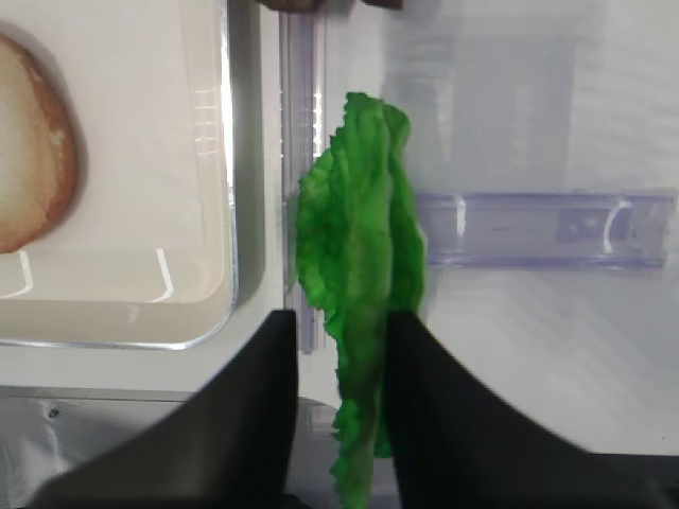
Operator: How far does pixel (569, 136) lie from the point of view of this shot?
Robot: I'd estimate 8.5 inches.
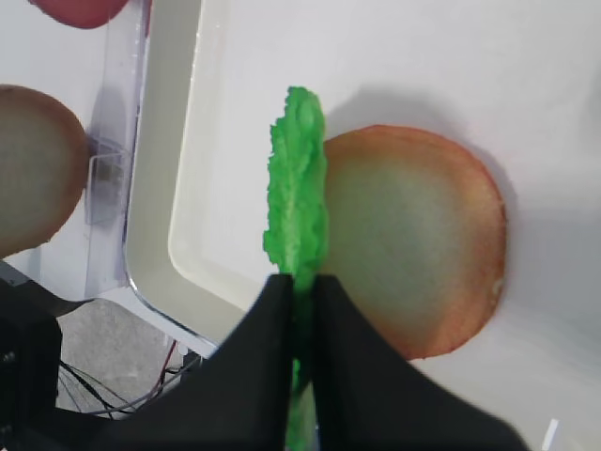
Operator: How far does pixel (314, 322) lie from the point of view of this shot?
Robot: I'd estimate 4.1 inches.
